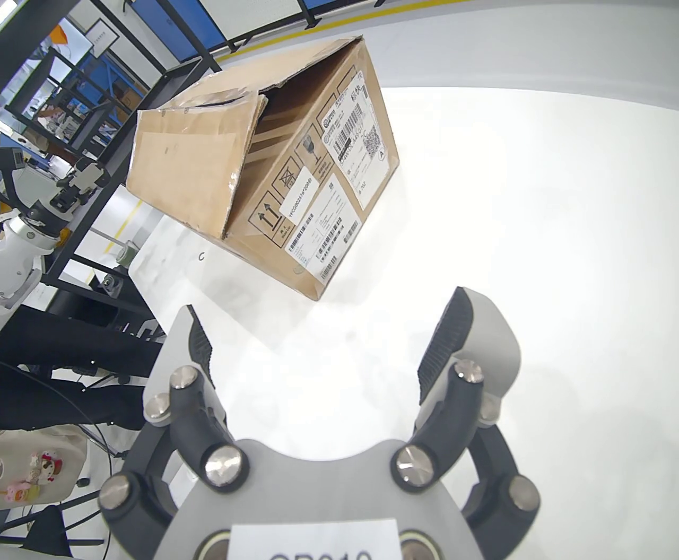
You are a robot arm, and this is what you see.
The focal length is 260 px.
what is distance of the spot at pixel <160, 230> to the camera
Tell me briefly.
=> About 635 millimetres.
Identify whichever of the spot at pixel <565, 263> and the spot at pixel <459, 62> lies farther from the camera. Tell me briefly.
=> the spot at pixel <459, 62>
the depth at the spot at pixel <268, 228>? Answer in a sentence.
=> The spot at pixel <268, 228> sits about 240 millimetres away.
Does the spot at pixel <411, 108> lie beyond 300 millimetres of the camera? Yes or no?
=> Yes.
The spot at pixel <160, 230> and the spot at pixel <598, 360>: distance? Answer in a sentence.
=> They're about 809 millimetres apart.
